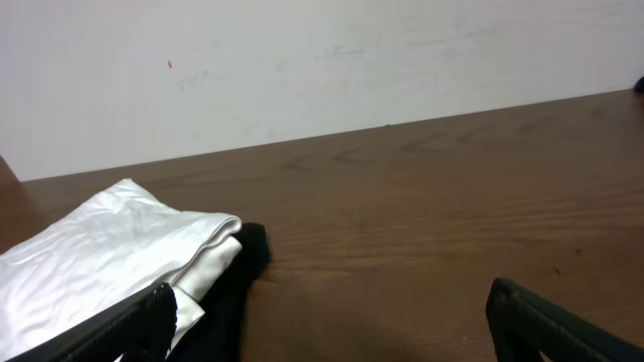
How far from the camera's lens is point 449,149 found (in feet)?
1.664

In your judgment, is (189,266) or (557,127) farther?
(557,127)

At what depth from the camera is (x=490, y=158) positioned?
47.1 cm

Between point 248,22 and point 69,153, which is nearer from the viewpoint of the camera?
point 248,22

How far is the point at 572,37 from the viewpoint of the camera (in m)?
0.560

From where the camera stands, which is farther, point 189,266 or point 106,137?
point 106,137

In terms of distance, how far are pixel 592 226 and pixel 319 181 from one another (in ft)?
1.050

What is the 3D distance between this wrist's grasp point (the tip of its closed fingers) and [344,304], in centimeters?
20.9

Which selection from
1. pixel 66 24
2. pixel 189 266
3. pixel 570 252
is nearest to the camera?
pixel 189 266

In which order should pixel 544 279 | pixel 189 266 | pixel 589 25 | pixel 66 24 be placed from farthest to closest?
pixel 589 25 > pixel 66 24 > pixel 544 279 > pixel 189 266

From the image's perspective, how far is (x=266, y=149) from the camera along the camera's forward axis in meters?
0.596

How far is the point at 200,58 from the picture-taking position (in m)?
0.528

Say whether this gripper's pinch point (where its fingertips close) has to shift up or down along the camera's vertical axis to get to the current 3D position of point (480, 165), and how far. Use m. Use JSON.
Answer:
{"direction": "up", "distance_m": 0.056}

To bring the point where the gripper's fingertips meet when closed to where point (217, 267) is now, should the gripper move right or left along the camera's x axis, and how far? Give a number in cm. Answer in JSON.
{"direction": "left", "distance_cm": 7.8}

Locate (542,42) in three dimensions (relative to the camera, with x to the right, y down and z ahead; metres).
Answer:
(0.377, -0.241, 0.559)

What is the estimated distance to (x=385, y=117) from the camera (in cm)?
60.5

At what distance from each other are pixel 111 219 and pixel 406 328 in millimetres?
260

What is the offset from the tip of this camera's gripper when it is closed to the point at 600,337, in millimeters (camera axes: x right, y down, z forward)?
(53, -4, -34)

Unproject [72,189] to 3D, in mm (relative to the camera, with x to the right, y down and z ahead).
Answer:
(-435, 14, 558)

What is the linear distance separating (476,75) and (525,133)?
0.446 ft

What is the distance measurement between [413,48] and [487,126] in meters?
0.184

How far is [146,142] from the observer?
1.948ft

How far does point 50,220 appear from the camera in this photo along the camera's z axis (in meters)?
0.477

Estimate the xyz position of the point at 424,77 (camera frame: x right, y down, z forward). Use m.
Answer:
(0.174, -0.182, 0.573)

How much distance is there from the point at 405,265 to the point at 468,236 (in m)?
0.080

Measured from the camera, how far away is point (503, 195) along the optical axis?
0.392 metres

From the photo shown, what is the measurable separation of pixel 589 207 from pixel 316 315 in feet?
1.045
